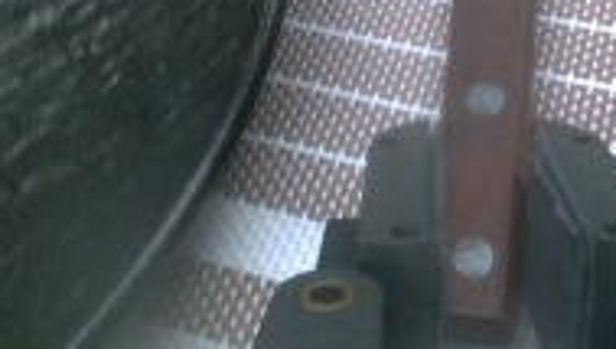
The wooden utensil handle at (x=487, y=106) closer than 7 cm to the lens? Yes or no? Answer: No.
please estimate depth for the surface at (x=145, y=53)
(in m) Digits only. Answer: 0.116
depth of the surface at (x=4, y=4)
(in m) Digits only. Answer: 0.136
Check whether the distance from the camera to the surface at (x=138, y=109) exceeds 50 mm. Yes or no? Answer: Yes.
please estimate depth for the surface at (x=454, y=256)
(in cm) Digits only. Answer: 8.6
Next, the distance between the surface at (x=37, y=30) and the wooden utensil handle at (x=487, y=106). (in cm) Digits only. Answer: 8.2
